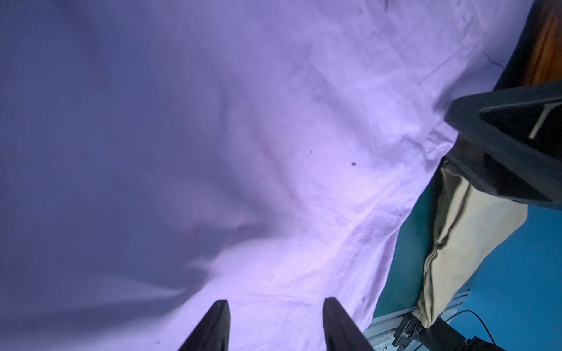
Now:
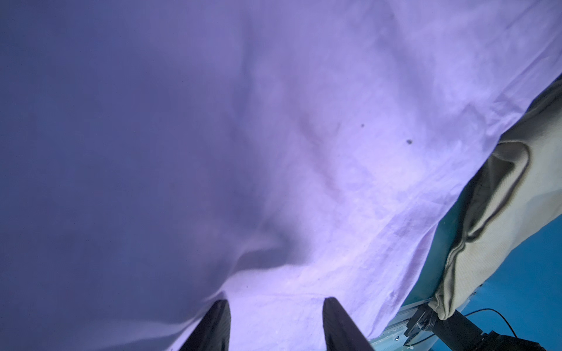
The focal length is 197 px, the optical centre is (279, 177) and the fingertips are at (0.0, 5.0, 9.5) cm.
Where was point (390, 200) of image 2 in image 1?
[348, 210]
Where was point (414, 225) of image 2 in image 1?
[375, 234]
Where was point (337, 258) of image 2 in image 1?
[308, 262]
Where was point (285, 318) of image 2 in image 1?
[264, 319]
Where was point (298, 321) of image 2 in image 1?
[276, 323]
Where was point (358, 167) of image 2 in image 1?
[314, 183]
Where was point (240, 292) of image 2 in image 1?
[222, 290]
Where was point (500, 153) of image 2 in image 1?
[450, 169]
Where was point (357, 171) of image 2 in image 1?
[314, 185]
